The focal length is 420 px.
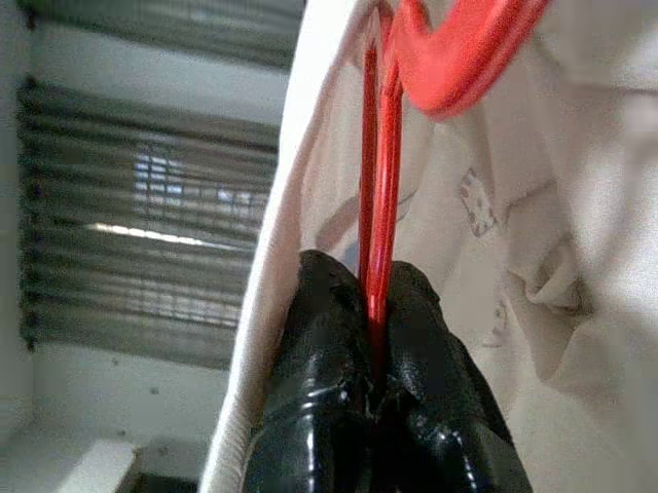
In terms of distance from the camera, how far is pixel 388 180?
0.07 metres

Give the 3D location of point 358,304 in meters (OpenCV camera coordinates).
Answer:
(0.005, 0.010, 0.070)

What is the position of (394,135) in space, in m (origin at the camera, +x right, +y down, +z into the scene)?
(0.011, -0.019, 0.071)

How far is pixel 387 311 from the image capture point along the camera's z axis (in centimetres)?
7.2

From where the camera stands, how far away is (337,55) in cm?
7.0

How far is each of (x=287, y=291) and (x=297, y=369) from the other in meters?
0.01

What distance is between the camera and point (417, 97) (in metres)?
0.06

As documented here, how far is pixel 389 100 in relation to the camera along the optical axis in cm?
7.0

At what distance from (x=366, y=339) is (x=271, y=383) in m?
0.02

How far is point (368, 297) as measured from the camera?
7.2 centimetres

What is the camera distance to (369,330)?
0.07 meters

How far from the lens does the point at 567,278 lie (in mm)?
161

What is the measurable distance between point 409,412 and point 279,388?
0.02 meters

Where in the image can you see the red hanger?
[382, 184]

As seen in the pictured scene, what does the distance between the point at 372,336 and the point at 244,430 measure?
2.5 cm
